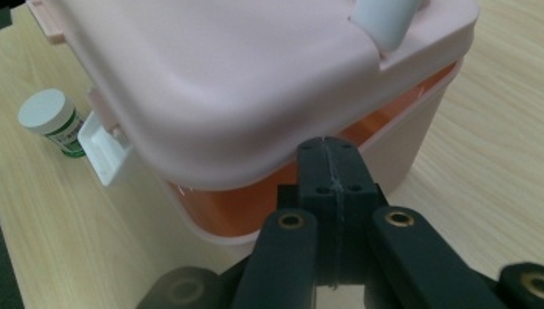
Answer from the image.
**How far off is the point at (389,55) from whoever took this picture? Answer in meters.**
0.115 m

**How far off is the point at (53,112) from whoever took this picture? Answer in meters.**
0.290 m

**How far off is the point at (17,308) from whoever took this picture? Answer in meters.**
0.359 m

